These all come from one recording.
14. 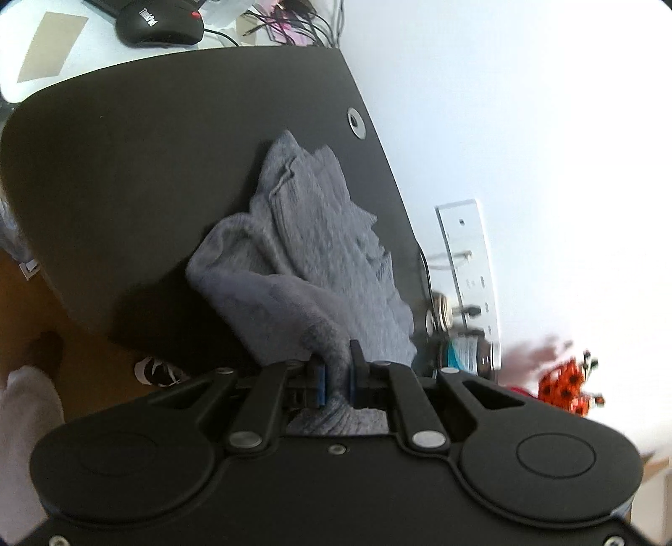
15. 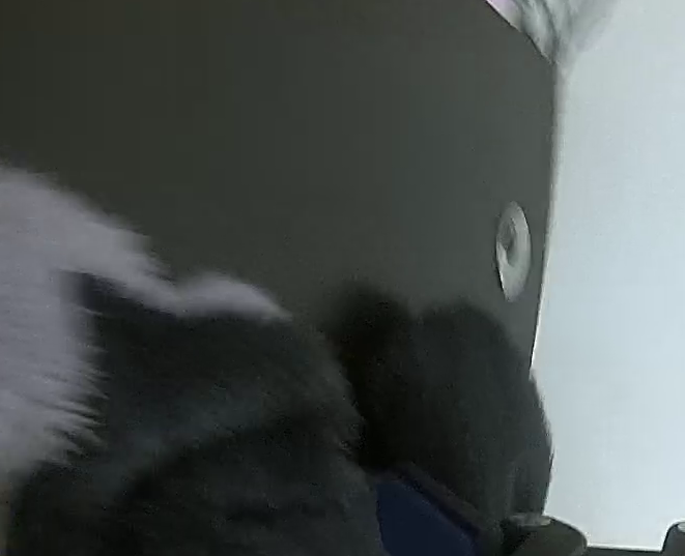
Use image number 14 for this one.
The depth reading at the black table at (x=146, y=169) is 7.1 inches.
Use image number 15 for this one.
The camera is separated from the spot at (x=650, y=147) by 23.7 inches.
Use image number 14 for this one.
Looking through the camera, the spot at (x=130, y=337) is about 6.5 inches away.
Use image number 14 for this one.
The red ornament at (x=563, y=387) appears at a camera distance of 24.0 inches.
